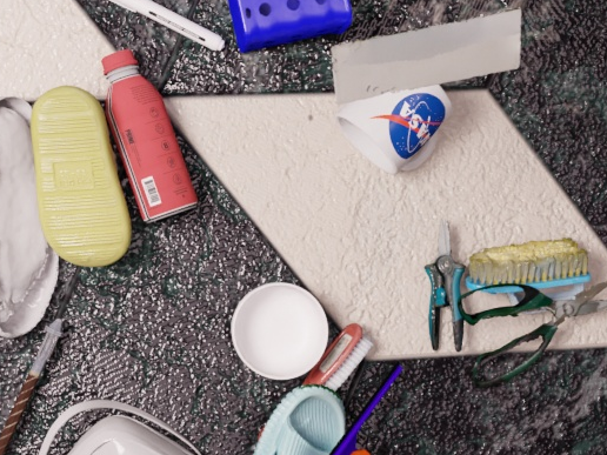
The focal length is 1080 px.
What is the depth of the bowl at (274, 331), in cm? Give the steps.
Edges: (230, 331), (329, 331)
Physical span ~ 10.8 cm
Span in the image = 329 - 230 = 99 px
Distance from the camera = focal length * physical span / span in the image = 1080 * 10.8 / 99 = 117.8 cm
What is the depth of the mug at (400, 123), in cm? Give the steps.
Edges: (336, 112), (449, 112)
Physical span ~ 12.1 cm
Span in the image = 449 - 336 = 113 px
Distance from the camera = focal length * physical span / span in the image = 1080 * 12.1 / 113 = 115.6 cm
